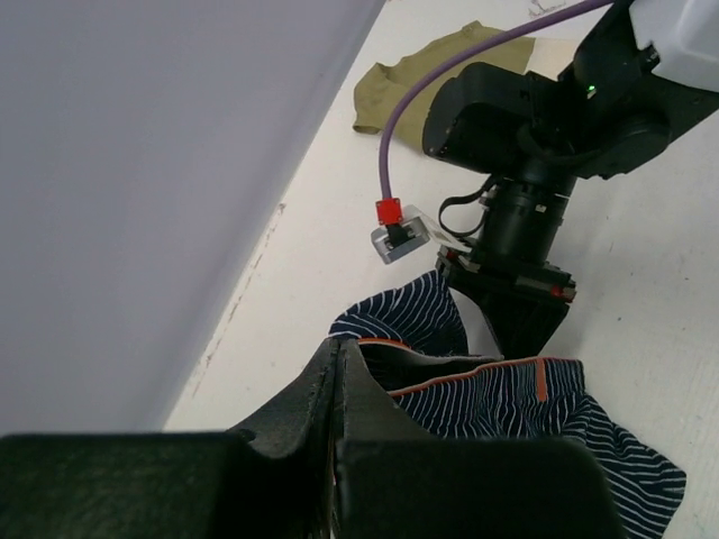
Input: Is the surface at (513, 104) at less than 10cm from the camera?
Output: no
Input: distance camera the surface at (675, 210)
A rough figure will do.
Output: 41cm
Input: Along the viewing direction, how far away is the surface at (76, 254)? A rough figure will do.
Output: 46cm
